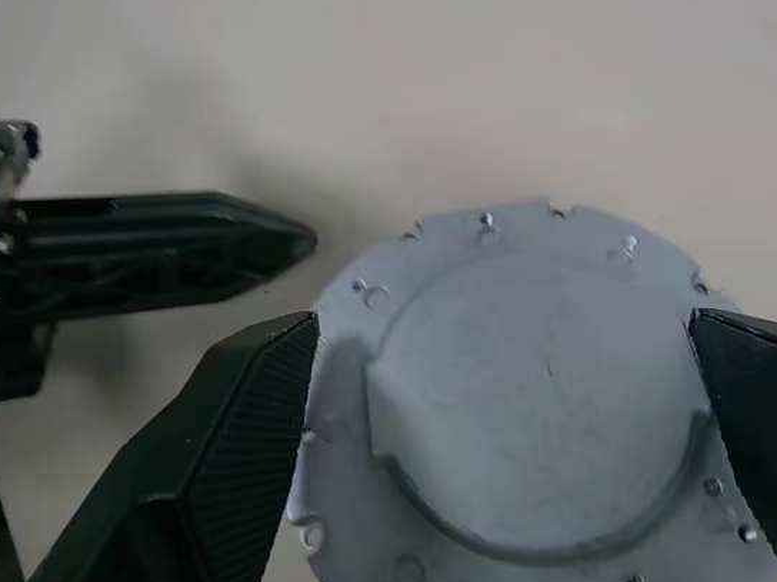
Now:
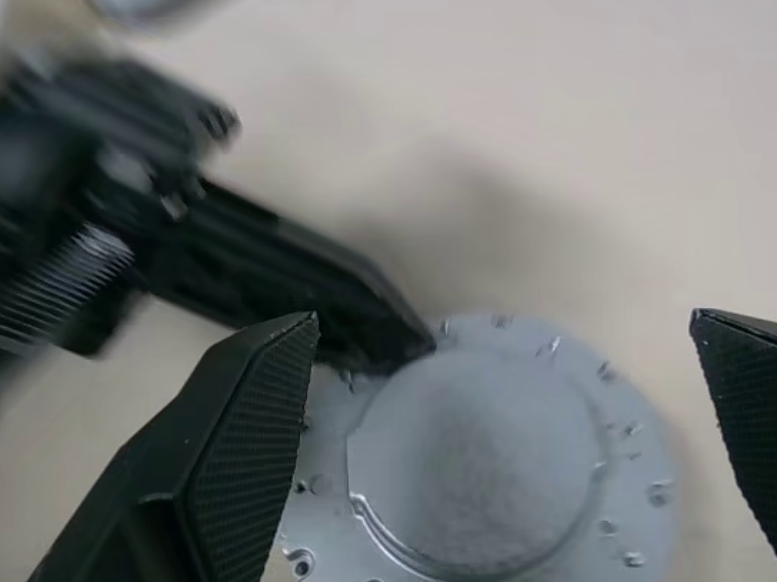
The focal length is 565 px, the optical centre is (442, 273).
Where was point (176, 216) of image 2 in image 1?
moved
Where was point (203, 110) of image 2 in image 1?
moved
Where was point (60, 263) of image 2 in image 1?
moved
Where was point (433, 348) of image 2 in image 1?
moved
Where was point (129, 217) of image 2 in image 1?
moved
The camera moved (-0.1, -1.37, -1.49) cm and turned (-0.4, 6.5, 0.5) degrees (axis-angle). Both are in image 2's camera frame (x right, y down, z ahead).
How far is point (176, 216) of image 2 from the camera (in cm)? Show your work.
Match in image 1: it moved, so can't triangulate
Depth by eye ≈ 11.2 cm
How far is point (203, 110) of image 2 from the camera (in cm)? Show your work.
Match in image 1: it moved, so can't triangulate
Depth by eye ≈ 11.5 cm
